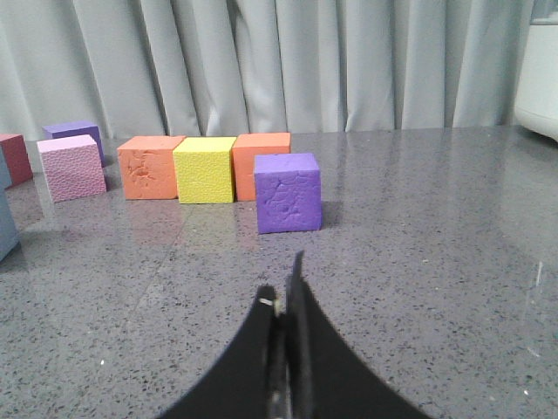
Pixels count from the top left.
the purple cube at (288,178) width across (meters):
0.056
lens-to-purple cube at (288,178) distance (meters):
0.374
